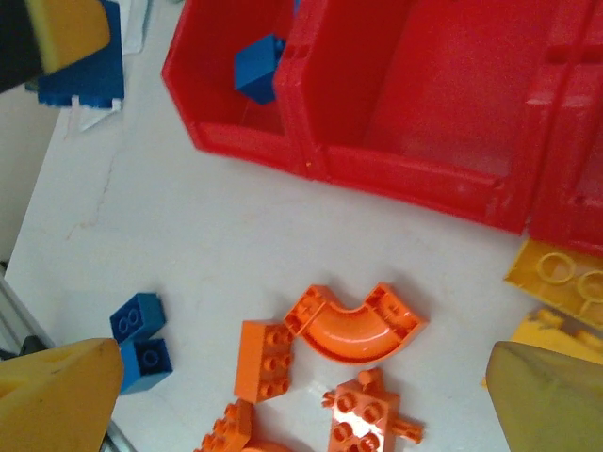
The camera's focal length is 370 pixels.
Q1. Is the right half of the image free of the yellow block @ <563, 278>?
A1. no

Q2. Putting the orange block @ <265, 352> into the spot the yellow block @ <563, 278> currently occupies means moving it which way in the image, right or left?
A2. right

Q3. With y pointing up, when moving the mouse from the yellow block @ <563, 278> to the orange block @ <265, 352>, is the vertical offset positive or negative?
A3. negative

